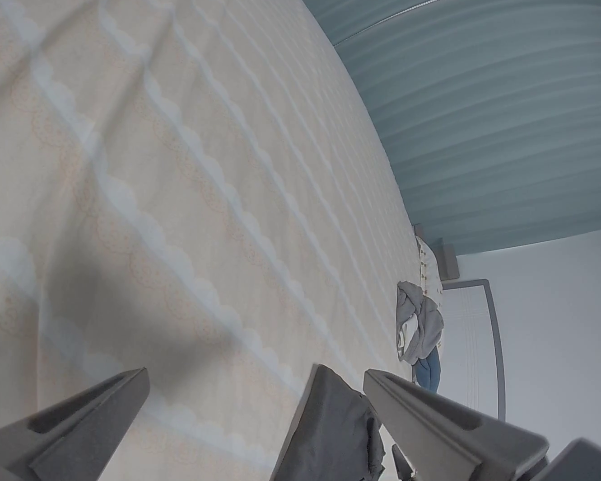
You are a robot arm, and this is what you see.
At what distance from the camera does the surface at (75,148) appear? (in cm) 8.8 cm
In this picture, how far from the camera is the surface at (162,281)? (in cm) 12.2 cm
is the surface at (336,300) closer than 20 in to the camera Yes
